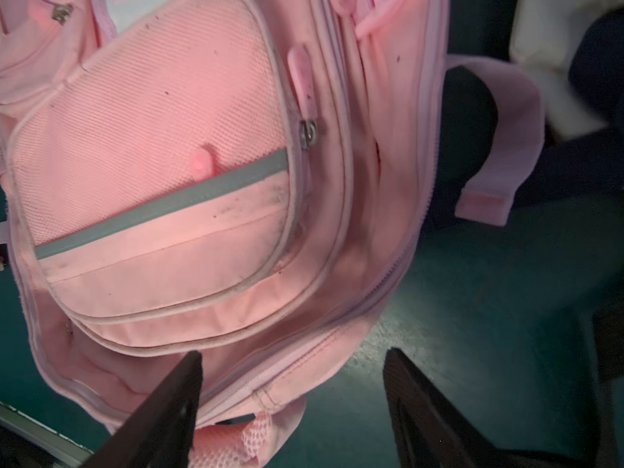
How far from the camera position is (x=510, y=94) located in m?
0.145

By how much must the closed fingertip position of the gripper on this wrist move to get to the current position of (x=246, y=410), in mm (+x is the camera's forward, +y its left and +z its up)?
(36, 29, -34)

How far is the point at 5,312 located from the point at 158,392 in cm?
35.6

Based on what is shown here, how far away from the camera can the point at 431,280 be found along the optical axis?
0.565 feet

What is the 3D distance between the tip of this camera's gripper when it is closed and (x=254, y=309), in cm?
5.2

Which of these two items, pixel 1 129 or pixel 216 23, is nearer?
pixel 216 23

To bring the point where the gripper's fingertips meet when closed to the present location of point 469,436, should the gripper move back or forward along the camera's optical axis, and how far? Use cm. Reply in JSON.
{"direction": "back", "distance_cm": 2.8}

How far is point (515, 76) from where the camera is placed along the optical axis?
138mm

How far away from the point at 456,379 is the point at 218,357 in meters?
0.147

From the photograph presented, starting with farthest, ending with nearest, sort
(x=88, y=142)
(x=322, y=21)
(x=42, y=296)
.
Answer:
(x=42, y=296), (x=88, y=142), (x=322, y=21)

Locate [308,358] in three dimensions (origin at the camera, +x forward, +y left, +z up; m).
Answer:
(0.123, 0.002, -0.054)

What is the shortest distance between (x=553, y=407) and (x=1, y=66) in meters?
0.412

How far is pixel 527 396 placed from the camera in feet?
0.547

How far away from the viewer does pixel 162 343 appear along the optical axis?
15.3 centimetres

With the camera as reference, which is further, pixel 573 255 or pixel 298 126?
pixel 573 255

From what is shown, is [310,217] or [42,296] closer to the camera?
[310,217]

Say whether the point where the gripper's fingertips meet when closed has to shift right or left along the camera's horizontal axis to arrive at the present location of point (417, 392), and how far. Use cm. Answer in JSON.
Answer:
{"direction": "right", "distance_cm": 3.6}

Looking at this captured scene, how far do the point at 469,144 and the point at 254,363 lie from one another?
163mm

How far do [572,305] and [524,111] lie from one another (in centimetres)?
10.2

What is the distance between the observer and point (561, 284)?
15.9 cm

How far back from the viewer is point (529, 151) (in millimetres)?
139

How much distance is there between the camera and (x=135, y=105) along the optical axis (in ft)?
0.447

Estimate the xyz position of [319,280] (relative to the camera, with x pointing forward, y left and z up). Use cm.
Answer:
(13.2, -0.3, -2.2)

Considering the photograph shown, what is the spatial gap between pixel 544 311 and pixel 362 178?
127mm

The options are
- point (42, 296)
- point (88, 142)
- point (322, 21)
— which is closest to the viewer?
point (322, 21)

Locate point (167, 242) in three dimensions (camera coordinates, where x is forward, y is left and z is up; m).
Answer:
(0.139, 0.081, -0.004)

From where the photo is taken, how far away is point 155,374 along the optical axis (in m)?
0.166
